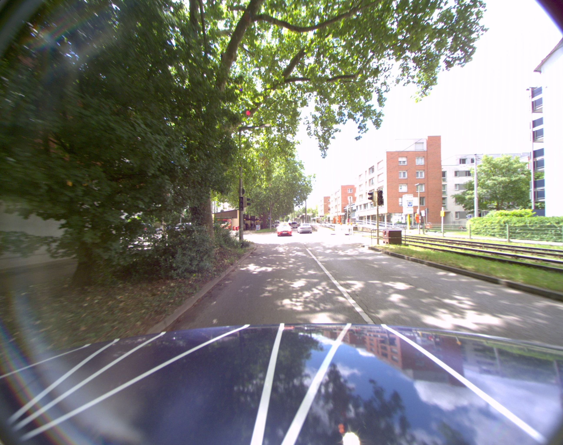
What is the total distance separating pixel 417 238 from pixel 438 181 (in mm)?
32889

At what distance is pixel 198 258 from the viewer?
581 centimetres

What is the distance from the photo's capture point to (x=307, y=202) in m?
46.0

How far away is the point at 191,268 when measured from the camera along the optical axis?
5.38 metres

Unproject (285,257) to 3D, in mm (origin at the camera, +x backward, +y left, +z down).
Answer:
(-9601, -152, 1585)

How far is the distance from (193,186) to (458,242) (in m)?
17.7

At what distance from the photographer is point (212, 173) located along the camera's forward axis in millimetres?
4588

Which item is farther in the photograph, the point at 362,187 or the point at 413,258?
the point at 362,187

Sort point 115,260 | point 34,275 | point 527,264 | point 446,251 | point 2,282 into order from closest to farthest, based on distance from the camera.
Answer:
point 115,260
point 2,282
point 34,275
point 527,264
point 446,251

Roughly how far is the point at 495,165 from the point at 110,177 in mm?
48229

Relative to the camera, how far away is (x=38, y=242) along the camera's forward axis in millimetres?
7534

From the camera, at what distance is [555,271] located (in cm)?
621

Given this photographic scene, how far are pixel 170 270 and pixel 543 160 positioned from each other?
27855mm

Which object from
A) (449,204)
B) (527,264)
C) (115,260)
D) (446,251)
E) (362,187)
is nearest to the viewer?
(115,260)

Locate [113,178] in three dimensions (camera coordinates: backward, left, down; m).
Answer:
(-3.49, 2.99, -0.82)

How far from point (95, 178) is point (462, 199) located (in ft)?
157

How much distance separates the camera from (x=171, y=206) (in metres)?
4.39

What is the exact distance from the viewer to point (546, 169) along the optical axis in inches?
642

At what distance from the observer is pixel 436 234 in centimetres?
1808

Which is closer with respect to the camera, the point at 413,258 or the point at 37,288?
the point at 37,288

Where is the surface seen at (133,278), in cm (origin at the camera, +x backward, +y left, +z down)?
(-496, 373, 135)

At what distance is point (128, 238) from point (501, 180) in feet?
151
